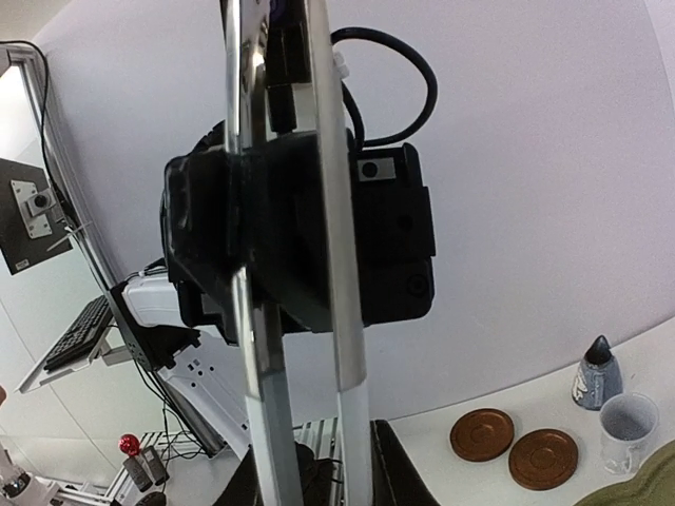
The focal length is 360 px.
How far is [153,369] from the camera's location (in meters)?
0.40

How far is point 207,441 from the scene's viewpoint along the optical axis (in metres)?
0.69

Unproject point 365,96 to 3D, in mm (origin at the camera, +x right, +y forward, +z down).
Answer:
(48, 467, -216)

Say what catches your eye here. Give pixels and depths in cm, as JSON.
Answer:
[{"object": "small bluish cup", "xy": [624, 427], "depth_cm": 35.4}]

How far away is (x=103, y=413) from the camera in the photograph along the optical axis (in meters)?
1.16

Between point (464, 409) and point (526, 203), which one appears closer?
point (526, 203)

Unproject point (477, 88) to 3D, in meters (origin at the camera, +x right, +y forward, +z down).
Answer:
(0.205, 0.442, -0.231)

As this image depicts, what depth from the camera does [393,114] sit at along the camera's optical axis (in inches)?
18.52

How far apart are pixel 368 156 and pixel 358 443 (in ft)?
0.35

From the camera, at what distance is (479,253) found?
52.0 cm

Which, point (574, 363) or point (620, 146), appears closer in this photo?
point (620, 146)

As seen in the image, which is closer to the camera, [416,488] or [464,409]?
[416,488]

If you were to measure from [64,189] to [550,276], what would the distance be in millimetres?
864

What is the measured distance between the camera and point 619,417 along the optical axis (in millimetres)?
358

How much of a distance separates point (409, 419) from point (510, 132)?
1.726 feet

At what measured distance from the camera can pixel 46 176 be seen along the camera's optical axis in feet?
1.76

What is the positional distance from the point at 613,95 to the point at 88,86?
873mm

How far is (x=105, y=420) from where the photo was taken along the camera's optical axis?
117.1 centimetres
